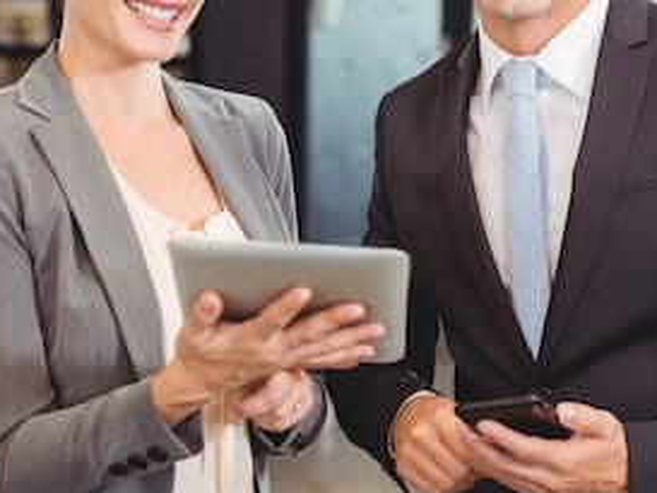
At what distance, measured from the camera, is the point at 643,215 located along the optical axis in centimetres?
172

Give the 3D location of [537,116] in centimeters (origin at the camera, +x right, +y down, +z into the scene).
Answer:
(20, -13, 182)

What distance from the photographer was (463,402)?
6.18 feet

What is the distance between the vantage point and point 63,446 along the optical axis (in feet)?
5.62

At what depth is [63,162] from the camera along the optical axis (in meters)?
1.79

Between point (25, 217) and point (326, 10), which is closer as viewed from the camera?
point (25, 217)

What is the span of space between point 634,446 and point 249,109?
1.99 feet

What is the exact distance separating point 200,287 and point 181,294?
0.03 metres

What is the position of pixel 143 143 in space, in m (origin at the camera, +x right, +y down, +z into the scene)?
(-0.19, -0.10, 1.91)

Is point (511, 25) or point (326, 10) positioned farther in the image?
point (326, 10)

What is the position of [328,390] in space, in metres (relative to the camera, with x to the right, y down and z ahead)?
(0.00, 0.15, 1.99)

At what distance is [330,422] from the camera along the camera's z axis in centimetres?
617

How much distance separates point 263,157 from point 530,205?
36 cm

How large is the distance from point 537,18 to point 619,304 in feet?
0.96

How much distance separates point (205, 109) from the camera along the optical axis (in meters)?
1.98

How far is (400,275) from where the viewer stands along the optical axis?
152cm

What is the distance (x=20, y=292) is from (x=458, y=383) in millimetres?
466

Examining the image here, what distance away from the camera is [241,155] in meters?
1.98

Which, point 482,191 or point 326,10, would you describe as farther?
point 326,10

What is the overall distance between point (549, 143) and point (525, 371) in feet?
0.74

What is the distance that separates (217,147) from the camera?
6.40 feet
